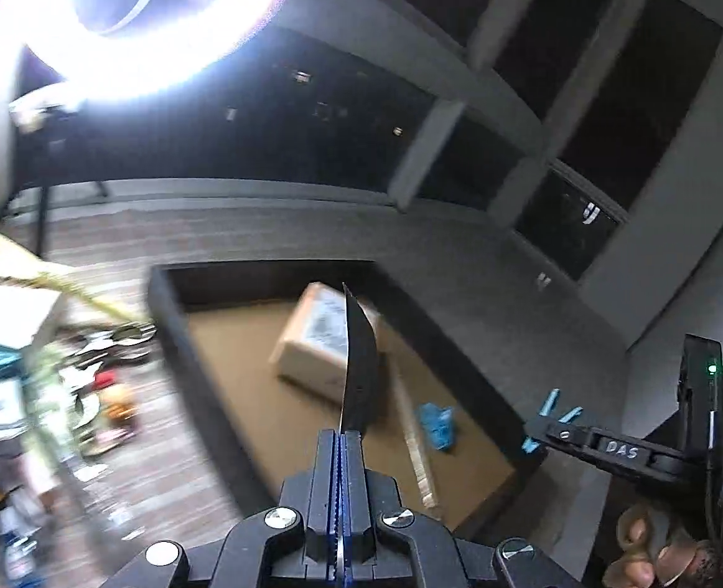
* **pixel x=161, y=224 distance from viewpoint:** 47.4 centimetres
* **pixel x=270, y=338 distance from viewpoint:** 38.6 centimetres
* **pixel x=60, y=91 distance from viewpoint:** 25.0 centimetres
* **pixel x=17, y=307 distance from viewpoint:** 21.9 centimetres
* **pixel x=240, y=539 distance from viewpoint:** 6.3 centimetres
